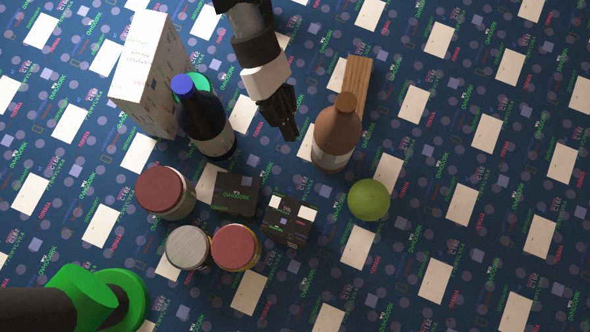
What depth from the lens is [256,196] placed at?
86.1 centimetres

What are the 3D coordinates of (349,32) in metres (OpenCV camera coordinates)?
(0.115, -0.282, 0.964)

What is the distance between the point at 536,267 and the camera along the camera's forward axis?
859 millimetres

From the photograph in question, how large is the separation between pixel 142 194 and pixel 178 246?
108mm

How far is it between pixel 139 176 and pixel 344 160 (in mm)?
356

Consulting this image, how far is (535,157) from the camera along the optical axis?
2.969 ft

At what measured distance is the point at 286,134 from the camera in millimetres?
806

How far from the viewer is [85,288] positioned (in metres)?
0.639

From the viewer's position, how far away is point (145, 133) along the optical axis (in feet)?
3.004

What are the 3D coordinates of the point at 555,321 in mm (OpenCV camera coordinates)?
(479, 286, 838)

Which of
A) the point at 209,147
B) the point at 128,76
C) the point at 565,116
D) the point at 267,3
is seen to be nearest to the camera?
the point at 128,76

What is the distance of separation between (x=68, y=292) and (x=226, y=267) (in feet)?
0.760

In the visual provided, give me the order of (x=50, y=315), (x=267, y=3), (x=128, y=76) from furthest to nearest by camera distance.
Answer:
1. (x=267, y=3)
2. (x=128, y=76)
3. (x=50, y=315)

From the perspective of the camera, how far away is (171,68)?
81.1 cm

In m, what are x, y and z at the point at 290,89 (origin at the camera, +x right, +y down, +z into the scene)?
(-0.009, -0.134, 0.796)

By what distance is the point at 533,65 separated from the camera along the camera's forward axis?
37.32 inches

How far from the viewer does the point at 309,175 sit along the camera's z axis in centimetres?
89.7

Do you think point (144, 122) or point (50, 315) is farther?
point (144, 122)

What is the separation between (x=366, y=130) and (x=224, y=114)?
0.312 metres

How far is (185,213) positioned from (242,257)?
0.558 feet

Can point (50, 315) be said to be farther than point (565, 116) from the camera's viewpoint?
No

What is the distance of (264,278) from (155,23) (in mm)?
487

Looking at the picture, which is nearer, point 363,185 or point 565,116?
point 363,185
